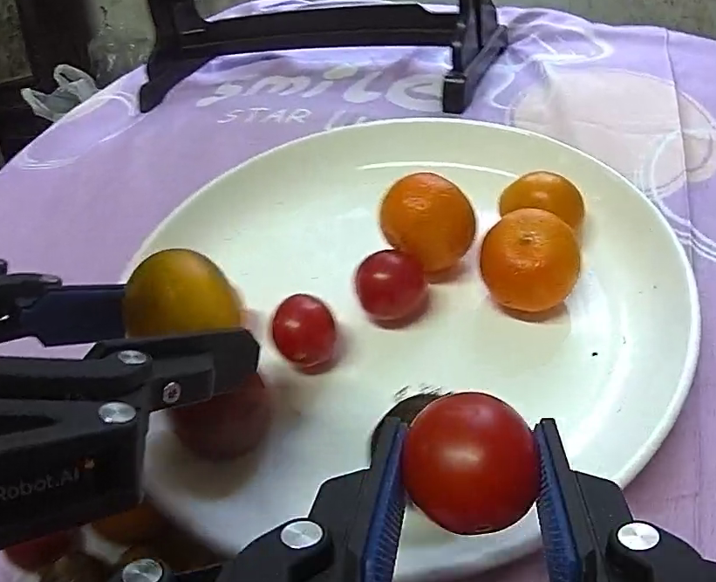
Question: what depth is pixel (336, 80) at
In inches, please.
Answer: Roughly 17.7 in.

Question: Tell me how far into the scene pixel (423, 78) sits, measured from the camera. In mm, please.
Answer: Roughly 426 mm.

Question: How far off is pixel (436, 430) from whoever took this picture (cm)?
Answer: Roughly 10.5 cm.

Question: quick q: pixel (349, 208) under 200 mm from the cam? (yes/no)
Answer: No.

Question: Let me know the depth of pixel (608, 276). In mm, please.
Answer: Roughly 225 mm.

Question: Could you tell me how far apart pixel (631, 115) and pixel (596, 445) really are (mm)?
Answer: Roughly 257 mm.

